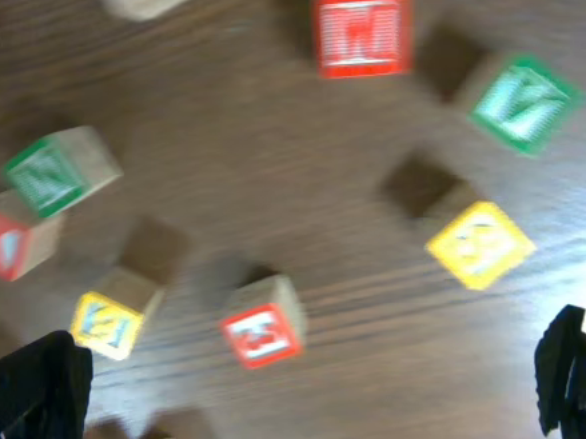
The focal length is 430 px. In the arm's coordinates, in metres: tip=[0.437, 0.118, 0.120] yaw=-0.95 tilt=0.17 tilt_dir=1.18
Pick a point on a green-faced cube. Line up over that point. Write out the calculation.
Green-faced cube: pixel (518, 100)
Going straight down, the gripper lands at: (315, 200)
Gap right in the picture ≈ 0.077 m
Gap up in the picture ≈ 0.052 m
Picture right, in the arm's axes = (cos(yaw), sin(yaw)) = (cos(-0.95), sin(-0.95)) = (0.582, -0.813)
Picture up, in the arm's axes = (-sin(yaw), cos(yaw)) = (0.813, 0.582)
Move = gap right × picture right + gap up × picture up = 0.077 × (0.582, -0.813) + 0.052 × (0.813, 0.582) = (0.087, -0.032) m
Target = tip + move = (0.437, 0.118) + (0.087, -0.032) = (0.524, 0.086) m
Distance to move = √(0.087² + (-0.032)²) = 0.093 m
Lined up before the move (within 0.02 m)? 0.093 ≥ 0.02, so no
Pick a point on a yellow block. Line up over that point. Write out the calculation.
Yellow block: pixel (479, 247)
Going straight down, the gripper lands at: (315, 200)
Gap right in the picture ≈ 0.070 m
Gap up in the picture ≈ -0.010 m
Picture right, in the arm's axes = (cos(yaw), sin(yaw)) = (cos(-0.95), sin(-0.95)) = (0.582, -0.813)
Picture up, in the arm's axes = (-sin(yaw), cos(yaw)) = (0.813, 0.582)
Move = gap right × picture right + gap up × picture up = 0.070 × (0.582, -0.813) + (-0.010) × (0.813, 0.582) = (0.033, -0.063) m
Target = tip + move = (0.437, 0.118) + (0.033, -0.063) = (0.470, 0.055) m
Distance to move = √(0.033² + (-0.063)²) = 0.071 m
Lined up before the move (within 0.02 m)? 0.071 ≥ 0.02, so no
